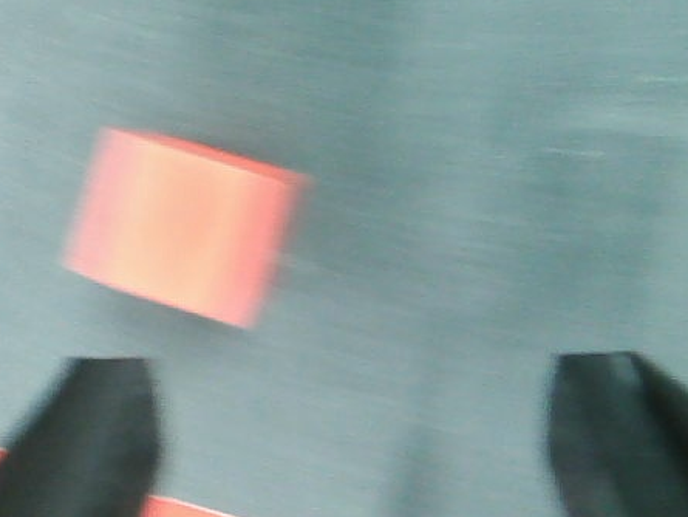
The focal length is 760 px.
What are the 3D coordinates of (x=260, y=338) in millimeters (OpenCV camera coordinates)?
(-22, 21, 207)

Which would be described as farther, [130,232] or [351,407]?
[351,407]

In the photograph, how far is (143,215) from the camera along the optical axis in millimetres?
170

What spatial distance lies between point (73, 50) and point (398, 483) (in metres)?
0.144

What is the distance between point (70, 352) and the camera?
0.698 ft

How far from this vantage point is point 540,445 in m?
0.204

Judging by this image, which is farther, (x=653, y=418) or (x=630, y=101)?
(x=630, y=101)

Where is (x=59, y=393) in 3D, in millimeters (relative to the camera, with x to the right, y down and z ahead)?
(-38, 18, 106)

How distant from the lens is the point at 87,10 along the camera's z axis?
201 mm

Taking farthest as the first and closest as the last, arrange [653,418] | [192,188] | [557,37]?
1. [557,37]
2. [192,188]
3. [653,418]

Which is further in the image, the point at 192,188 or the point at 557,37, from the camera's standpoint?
the point at 557,37

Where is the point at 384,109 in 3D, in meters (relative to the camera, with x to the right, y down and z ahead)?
(0.010, -0.039, 0.197)

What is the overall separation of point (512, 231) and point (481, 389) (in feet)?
0.138

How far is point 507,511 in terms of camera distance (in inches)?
8.12

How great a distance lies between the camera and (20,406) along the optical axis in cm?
21.6

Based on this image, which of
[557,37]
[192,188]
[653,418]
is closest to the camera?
[653,418]

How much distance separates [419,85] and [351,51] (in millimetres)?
20

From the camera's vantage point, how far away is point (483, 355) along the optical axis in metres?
0.202

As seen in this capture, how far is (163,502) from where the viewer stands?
0.216 metres

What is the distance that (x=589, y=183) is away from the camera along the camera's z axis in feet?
0.637

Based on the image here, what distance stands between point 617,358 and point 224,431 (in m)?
0.128

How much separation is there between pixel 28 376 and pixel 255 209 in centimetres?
8.5

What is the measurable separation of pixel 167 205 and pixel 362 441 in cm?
8.4
